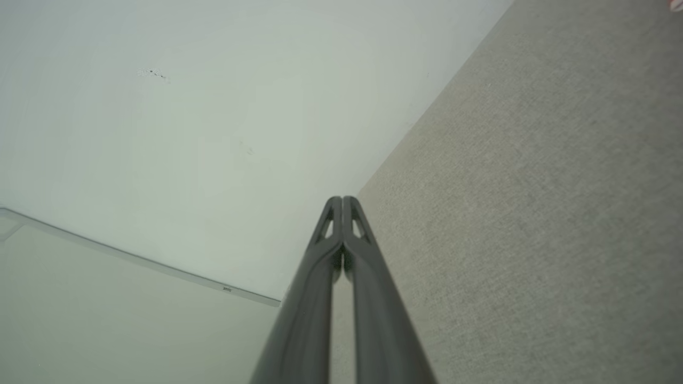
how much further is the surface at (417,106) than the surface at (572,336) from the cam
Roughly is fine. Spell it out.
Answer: Forty-six centimetres.
